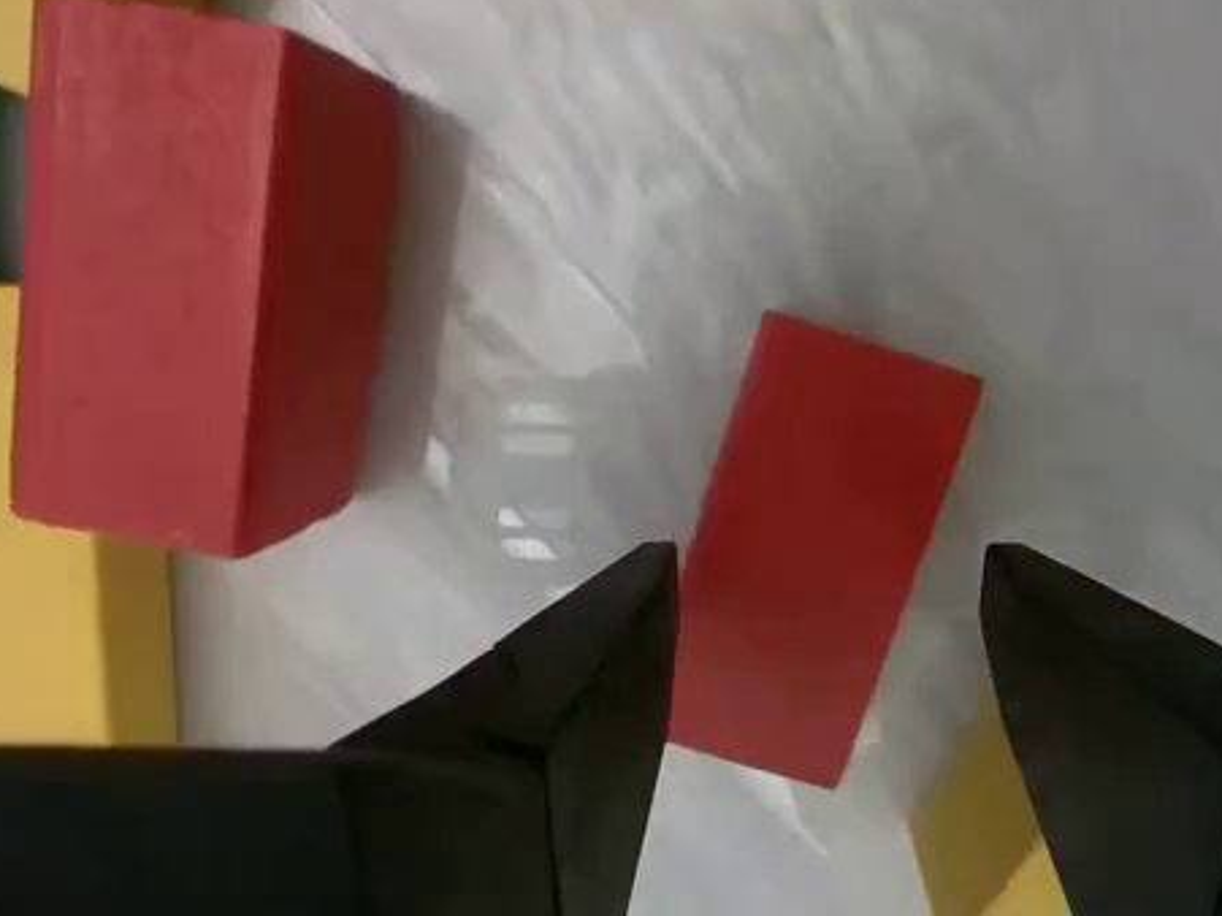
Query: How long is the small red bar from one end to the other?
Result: 5.8cm
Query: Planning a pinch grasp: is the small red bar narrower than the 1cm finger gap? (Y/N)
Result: N
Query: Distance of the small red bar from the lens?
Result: 11.1cm
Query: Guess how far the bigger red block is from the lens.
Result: 9.6cm
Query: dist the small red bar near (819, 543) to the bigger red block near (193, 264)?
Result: 7.9cm
